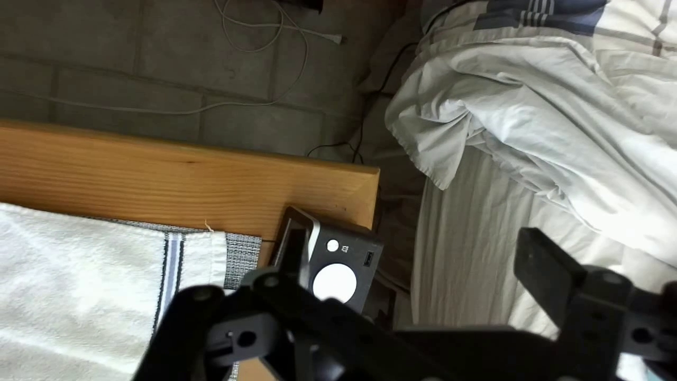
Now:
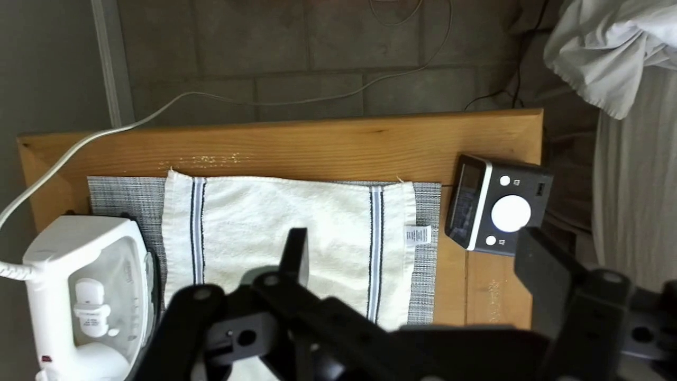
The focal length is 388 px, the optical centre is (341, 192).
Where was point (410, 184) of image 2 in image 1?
[222, 235]
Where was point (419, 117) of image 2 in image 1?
[244, 154]
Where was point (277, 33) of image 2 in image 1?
[99, 21]
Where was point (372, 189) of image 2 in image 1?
[169, 236]
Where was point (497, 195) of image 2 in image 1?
[322, 262]
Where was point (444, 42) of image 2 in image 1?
[296, 83]
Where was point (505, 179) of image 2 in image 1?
[333, 244]
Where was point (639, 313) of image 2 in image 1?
on the gripper
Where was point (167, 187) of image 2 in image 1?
out of view
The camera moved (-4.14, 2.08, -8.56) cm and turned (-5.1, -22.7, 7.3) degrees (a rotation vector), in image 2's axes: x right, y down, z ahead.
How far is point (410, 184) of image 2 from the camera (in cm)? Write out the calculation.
Match in image 1: (222, 235)
Lens distortion: small
With the camera's turn undone = (222, 235) rotated by (5.1, 22.7, -7.3) degrees = (383, 203)
Disparity in x = 383 - 410 = -27 px
Pixels from centre = 383 - 341 = 42 px
Depth = (focal length · move right - pixels from centre · move ahead) / disparity = (388 · (-4.14) - 42 · (-8.56)) / (-27) = (-1606.32 - (-359.52)) / (-27) = -1246.8 / (-27) = 46.2 cm
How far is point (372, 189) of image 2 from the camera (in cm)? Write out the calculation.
Match in image 1: (169, 236)
Lens distortion: small
With the camera's turn undone = (169, 236) rotated by (5.1, 22.7, -7.3) degrees = (337, 209)
Disparity in x = 337 - 372 = -35 px
Pixels from centre = 337 - 341 = -4 px
Depth = (focal length · move right - pixels from centre · move ahead) / disparity = (388 · (-4.14) - (-4) · (-8.56)) / (-35) = (-1606.32 - 34.24) / (-35) = -1640.56 / (-35) = 46.9 cm
